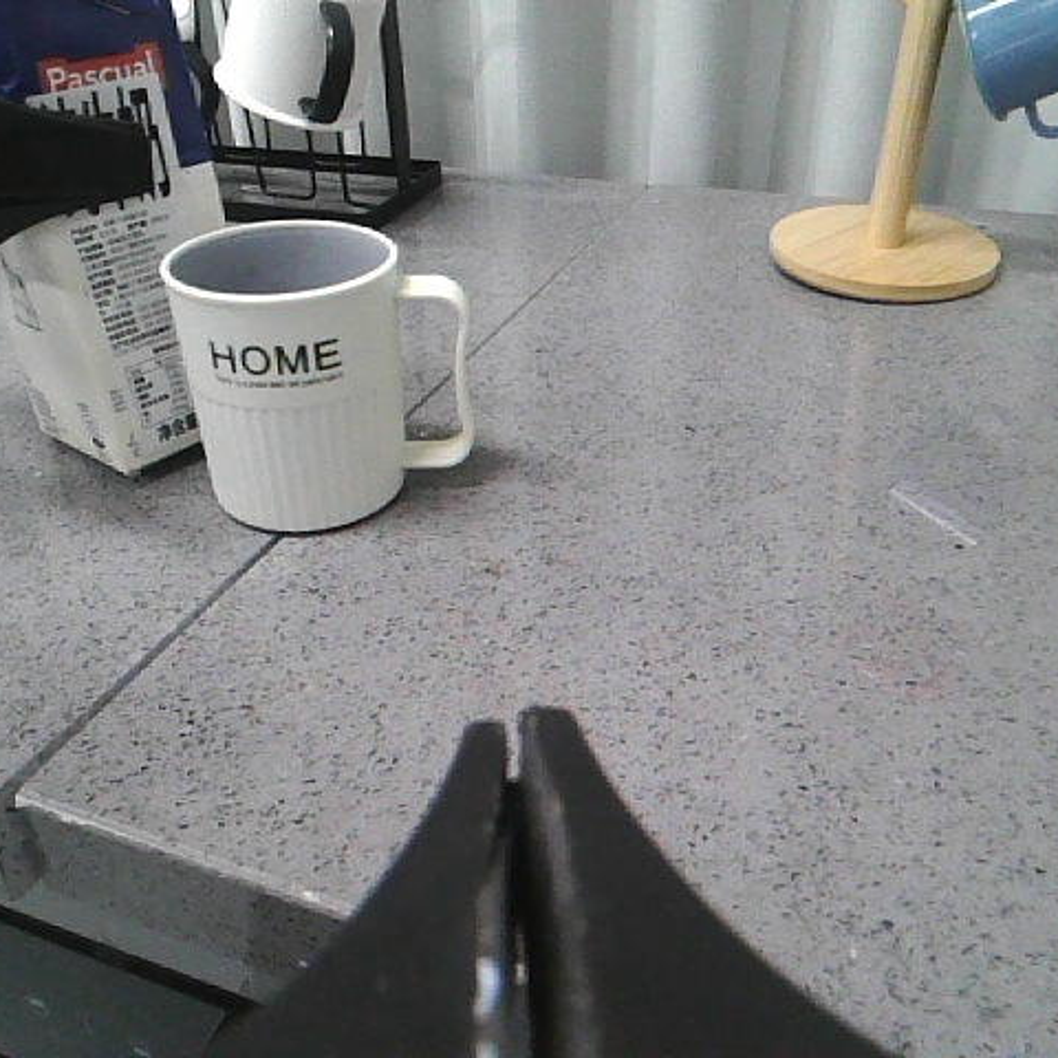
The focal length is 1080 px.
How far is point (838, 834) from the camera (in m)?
0.285
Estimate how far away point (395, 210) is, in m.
0.733
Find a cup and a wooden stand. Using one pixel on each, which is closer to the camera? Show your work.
Cup: pixel (285, 307), depth ~ 35.7 cm
Wooden stand: pixel (882, 252), depth ~ 61.8 cm
Comparison: 35.7 < 61.8
Answer: cup
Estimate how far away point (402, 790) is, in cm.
30.1
